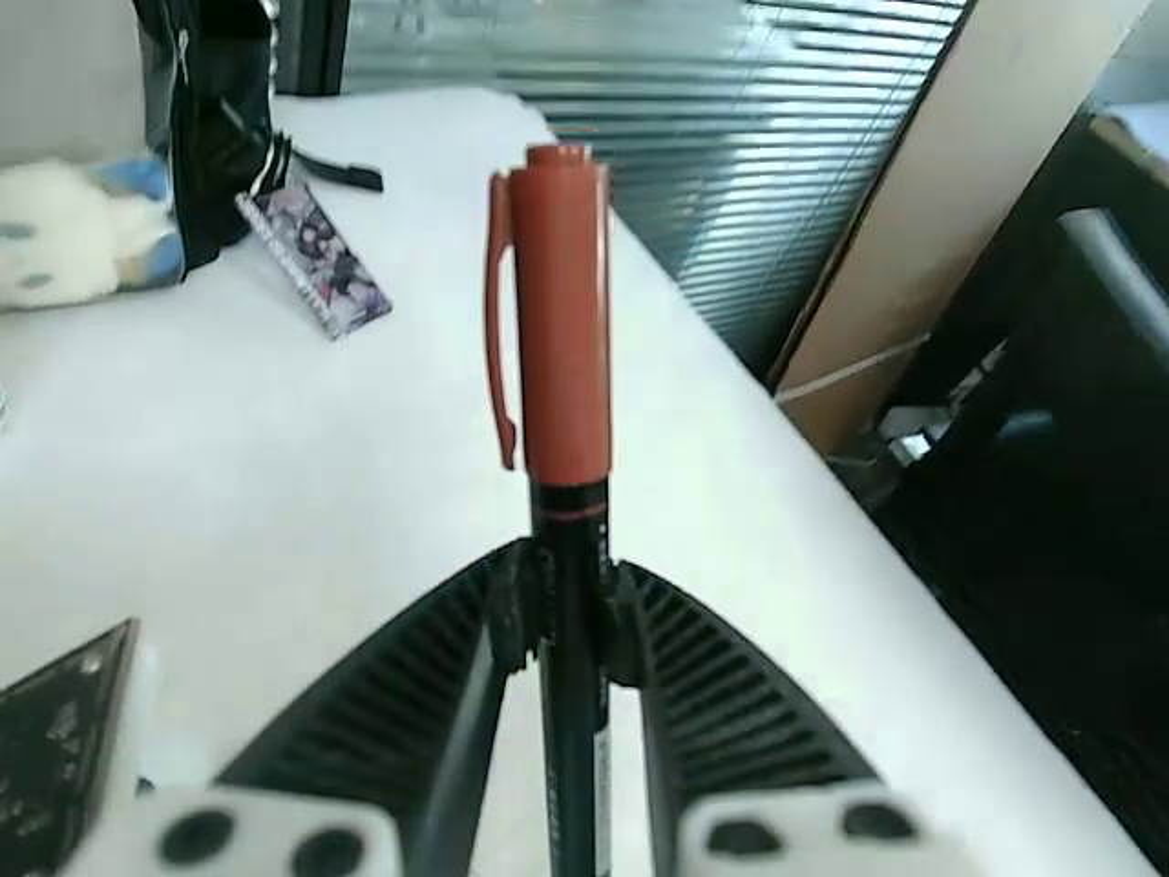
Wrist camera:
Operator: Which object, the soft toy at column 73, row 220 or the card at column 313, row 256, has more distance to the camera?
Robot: card
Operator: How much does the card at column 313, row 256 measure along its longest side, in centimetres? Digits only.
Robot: 10.0
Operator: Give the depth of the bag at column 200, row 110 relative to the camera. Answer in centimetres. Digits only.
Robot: 44.9
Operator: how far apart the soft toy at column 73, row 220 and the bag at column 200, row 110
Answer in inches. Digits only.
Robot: 3.5
